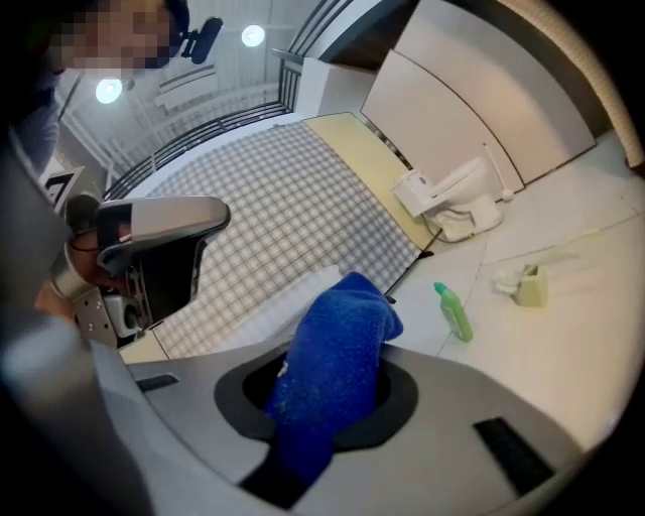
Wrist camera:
From the camera's point of view, is the surface at 390,179 or the surface at 249,297 farther away?
Answer: the surface at 390,179
From this vantage point, how far off is the surface at 324,179?
Answer: 1.06 m
Would you say the surface at 336,118 lies more than 0.57 m from where the camera is?
Answer: yes
Need depth of the surface at 385,141 from the camera.
Answer: 1.38 m
